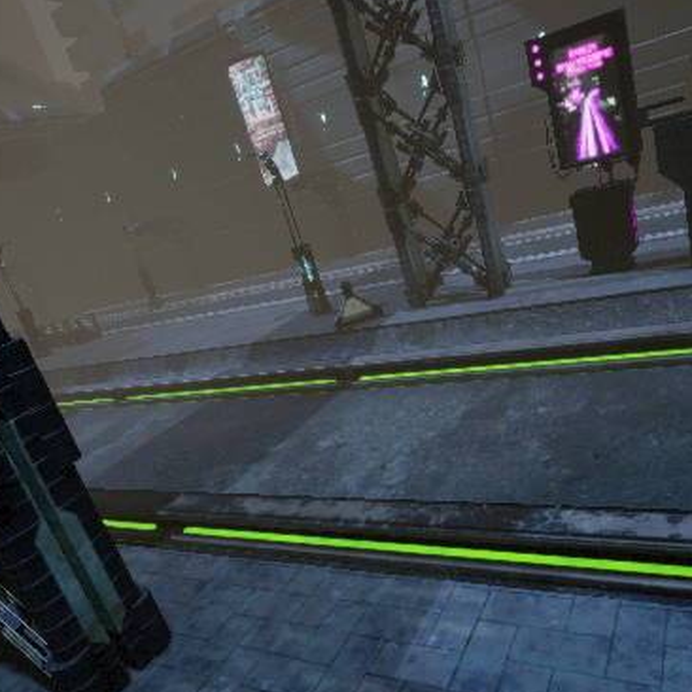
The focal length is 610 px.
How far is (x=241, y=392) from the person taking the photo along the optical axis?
61.5 feet

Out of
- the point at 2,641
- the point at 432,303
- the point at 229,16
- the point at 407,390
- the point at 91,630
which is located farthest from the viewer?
the point at 229,16

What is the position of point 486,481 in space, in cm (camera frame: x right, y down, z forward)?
(243, 232, 1001)

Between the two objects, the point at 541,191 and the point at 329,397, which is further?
the point at 541,191

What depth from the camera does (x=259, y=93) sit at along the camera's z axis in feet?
111

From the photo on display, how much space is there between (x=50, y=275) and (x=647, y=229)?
44579mm

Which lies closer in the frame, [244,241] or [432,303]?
[432,303]

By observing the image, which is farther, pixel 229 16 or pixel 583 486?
pixel 229 16

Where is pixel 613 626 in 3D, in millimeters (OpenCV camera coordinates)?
(2383, 2497, 5073)

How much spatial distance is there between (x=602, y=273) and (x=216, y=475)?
11098mm

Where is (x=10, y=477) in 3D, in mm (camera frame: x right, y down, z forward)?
(-3027, 1217, 5744)

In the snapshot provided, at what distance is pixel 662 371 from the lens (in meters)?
11.8

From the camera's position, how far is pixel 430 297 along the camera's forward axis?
741 inches

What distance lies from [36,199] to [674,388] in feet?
155

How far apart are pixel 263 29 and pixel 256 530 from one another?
30049mm

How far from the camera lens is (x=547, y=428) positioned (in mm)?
11090

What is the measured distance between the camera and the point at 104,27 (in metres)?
55.9

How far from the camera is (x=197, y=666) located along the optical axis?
6.36 metres

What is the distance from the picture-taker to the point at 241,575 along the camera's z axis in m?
7.71

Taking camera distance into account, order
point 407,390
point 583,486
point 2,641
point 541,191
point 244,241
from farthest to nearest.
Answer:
point 244,241 > point 541,191 > point 407,390 > point 583,486 > point 2,641

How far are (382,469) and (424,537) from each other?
3.53 meters

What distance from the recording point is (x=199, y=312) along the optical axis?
30.8 metres

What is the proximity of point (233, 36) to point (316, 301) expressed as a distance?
65.6 feet
